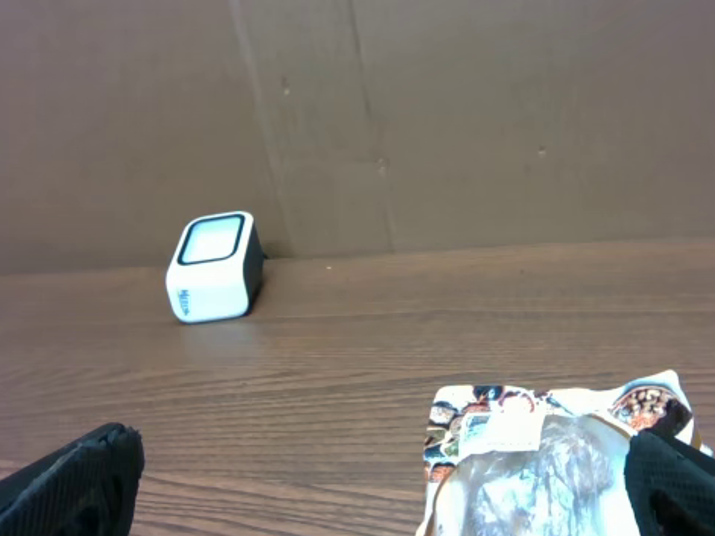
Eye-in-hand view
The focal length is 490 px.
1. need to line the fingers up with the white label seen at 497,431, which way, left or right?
right
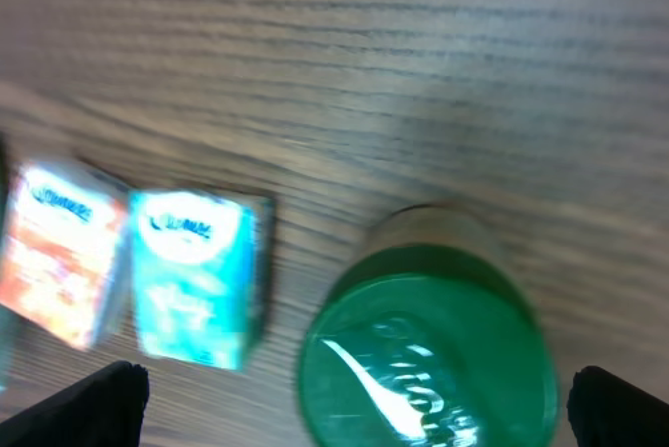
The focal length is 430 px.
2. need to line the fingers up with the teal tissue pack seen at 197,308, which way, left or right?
left
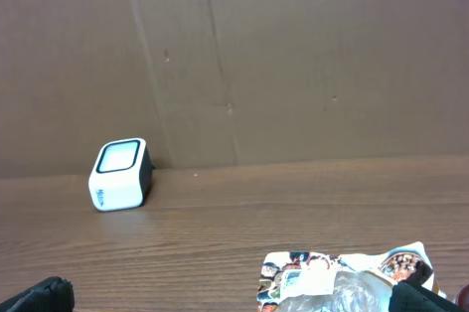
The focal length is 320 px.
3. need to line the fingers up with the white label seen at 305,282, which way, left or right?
right
